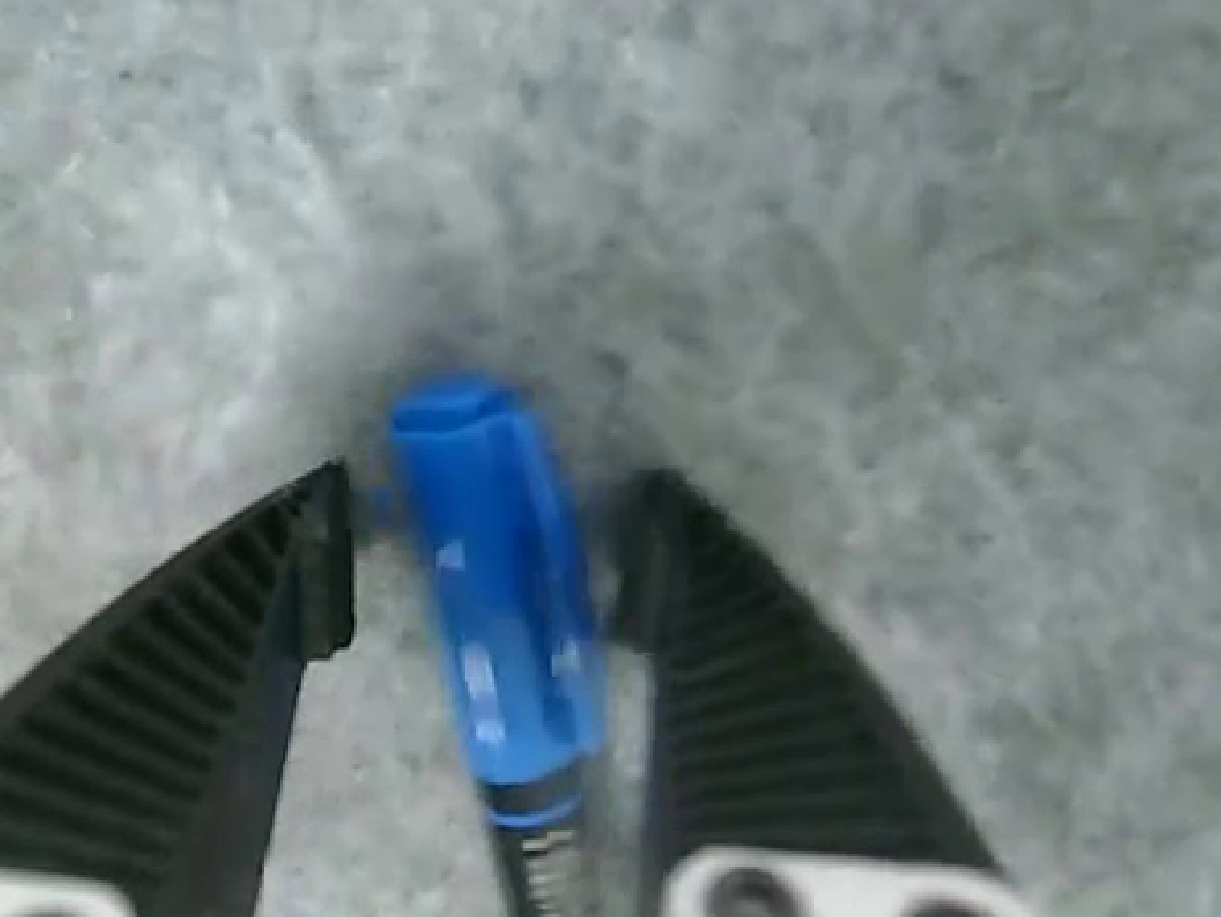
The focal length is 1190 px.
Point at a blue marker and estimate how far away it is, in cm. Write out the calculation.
Pixel: (490, 503)
Edges: (450, 680), (595, 647)
Size in the image = √((595 - 450)² + (680 - 647)²) = 149 px
Real size ≈ 1.5 cm
Distance from the camera = focal length × real size / size in the image = 1190 × 1.5 / 149 = 12.0 cm
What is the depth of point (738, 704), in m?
0.09
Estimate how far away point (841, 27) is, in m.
0.11
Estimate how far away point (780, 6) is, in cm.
11.2
